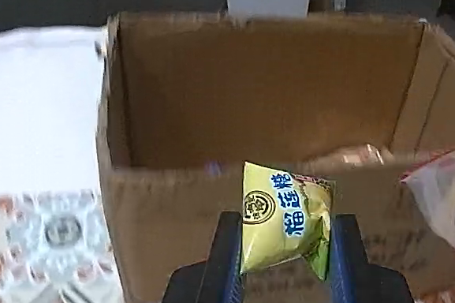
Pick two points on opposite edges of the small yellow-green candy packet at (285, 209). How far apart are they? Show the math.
Physical size ≈ 2.3 cm
Edges: (282, 264), (288, 172)
Size in the image = √((288 − 282)² + (264 − 172)²) = 92 px
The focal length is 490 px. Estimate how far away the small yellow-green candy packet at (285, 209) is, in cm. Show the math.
Depth = focal length × physical size / size in the image = 490 × 2.3 / 92 = 12.2 cm
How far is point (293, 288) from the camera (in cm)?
26.9
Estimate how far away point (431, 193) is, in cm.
16.3
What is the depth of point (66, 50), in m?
0.546
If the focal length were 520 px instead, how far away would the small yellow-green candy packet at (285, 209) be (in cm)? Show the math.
Depth = focal length × physical size / size in the image = 520 × 2.3 / 92 = 13.0 cm
